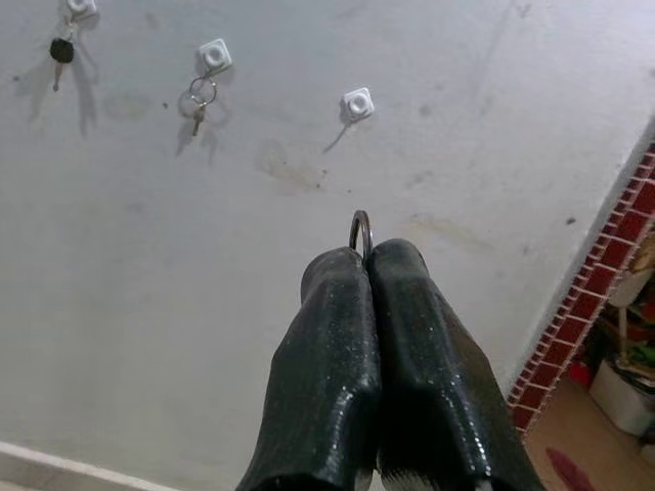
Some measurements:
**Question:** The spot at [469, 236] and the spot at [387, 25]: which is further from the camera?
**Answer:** spot at [469, 236]

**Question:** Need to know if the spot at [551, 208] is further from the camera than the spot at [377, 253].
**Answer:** yes

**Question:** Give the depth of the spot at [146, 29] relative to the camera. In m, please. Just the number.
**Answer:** 0.628

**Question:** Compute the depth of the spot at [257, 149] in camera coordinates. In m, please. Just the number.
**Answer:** 0.681

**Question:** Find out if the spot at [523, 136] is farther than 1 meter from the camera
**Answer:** no

